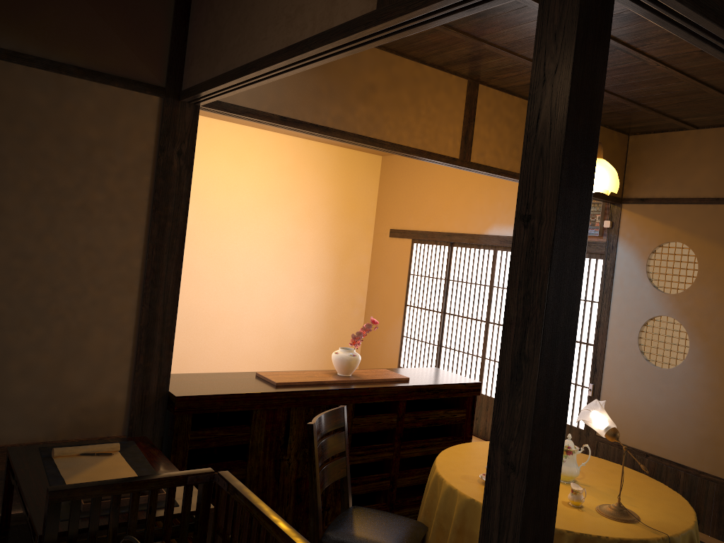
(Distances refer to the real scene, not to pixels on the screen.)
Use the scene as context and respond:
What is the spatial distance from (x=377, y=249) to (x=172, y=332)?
202 inches

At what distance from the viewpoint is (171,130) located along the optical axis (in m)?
3.13

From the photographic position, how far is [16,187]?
9.08ft

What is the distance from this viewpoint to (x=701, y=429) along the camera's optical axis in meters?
4.71

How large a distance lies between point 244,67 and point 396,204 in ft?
18.0

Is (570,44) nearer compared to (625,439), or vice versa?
(570,44)

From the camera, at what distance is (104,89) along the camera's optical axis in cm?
295

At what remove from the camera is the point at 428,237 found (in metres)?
7.38

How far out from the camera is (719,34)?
1.58m

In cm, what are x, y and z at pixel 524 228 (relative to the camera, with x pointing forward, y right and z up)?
(129, 33, 5)

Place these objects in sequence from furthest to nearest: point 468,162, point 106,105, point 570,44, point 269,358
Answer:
point 269,358, point 468,162, point 106,105, point 570,44

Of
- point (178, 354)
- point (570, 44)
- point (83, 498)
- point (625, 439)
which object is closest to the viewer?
point (570, 44)

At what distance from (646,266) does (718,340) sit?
2.62ft

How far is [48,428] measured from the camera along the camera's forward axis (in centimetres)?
291

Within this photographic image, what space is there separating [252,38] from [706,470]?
4.43 metres

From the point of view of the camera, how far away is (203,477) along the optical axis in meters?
2.26

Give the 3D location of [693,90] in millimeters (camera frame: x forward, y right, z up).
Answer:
(4004, 2121, 1038)

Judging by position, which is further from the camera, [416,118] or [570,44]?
[416,118]

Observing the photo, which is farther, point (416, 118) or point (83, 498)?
point (416, 118)

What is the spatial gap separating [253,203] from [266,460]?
4.23 metres

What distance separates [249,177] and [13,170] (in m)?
4.50

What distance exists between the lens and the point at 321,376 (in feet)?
12.8

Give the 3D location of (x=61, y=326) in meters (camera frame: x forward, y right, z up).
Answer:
(2.91, -1.40, -0.34)
